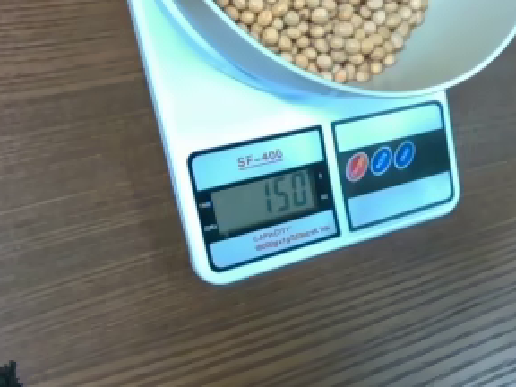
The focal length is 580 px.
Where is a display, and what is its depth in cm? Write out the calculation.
Pixel: (257, 203)
Opposite edges: (216, 215), (312, 187)
Apparent size = sqrt((312 - 216)^2 + (215 - 187)^2) = 100 px
Physical size ≈ 4.8 cm
Distance from the camera = focal length * physical size / apparent size = 580 * 4.8 / 100 = 27.8 cm
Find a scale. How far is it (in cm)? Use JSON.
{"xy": [312, 171], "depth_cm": 28.0}
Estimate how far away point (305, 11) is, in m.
0.242
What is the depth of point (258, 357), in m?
0.285
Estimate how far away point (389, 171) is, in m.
0.299
